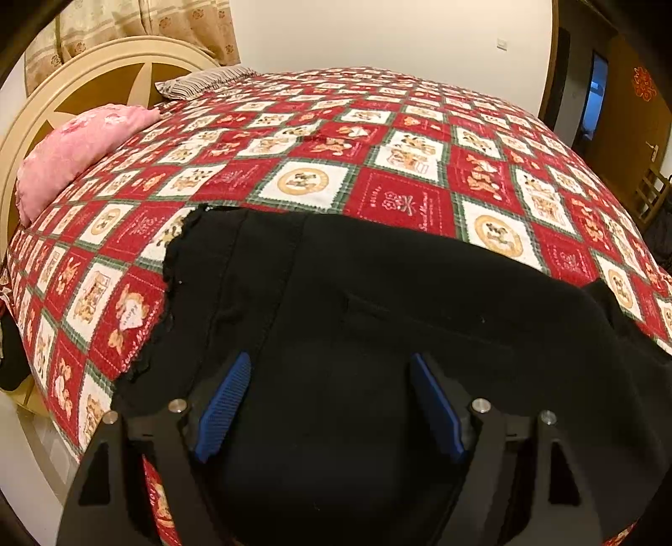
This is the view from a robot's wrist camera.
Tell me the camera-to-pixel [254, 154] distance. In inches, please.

11.9 inches

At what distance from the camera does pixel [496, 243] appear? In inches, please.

7.3 inches

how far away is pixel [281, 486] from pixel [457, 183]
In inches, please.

11.8 inches

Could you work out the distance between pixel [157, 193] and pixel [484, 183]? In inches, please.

16.2 inches

